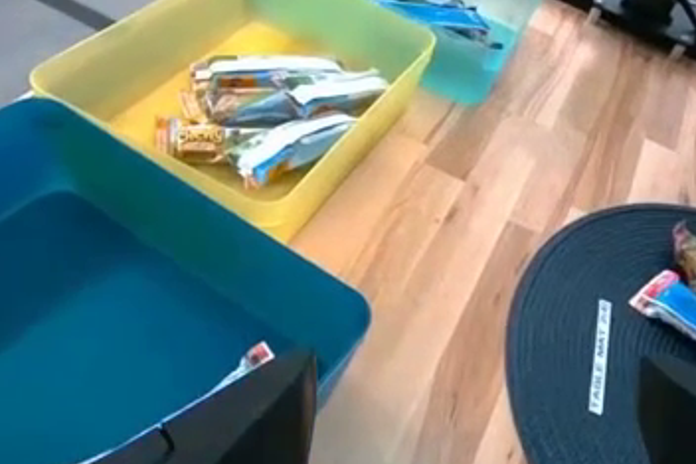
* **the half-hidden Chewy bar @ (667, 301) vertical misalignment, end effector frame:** down 12.3 cm
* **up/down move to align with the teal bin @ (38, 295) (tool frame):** down 8.4 cm
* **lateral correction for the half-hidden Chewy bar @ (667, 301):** right 16.1 cm
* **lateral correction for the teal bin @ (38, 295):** left 24.2 cm
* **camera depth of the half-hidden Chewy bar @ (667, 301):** 46.8 cm
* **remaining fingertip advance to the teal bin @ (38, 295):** 25.0 cm
